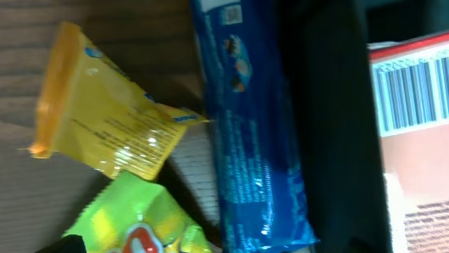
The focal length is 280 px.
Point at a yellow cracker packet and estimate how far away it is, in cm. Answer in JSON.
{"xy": [102, 123], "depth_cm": 11.7}
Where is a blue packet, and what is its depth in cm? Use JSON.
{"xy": [266, 229], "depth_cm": 13.0}
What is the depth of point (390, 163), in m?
0.11
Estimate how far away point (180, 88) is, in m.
0.15
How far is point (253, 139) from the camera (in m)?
0.12
